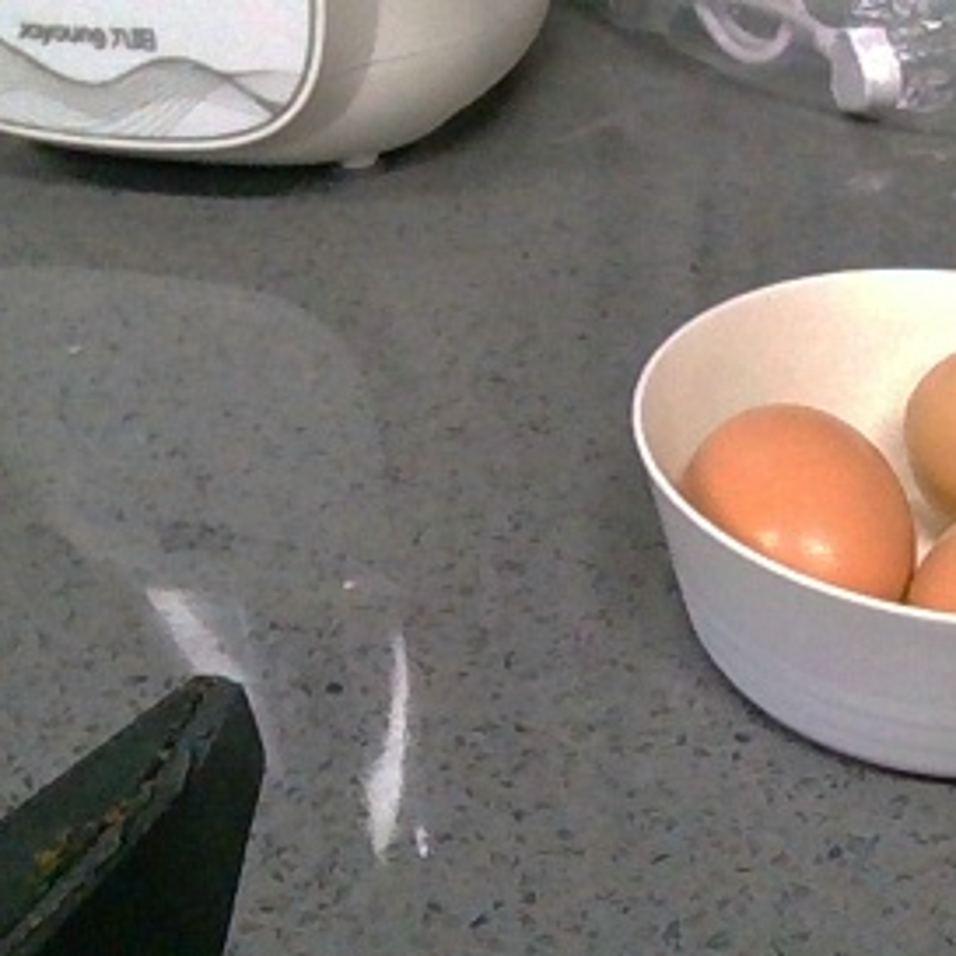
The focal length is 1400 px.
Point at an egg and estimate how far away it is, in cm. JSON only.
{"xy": [779, 478], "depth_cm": 24.6}
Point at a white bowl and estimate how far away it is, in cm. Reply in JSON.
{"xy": [898, 688], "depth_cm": 21.7}
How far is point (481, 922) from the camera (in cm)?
21.0
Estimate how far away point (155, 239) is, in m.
0.421
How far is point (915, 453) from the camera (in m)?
0.283
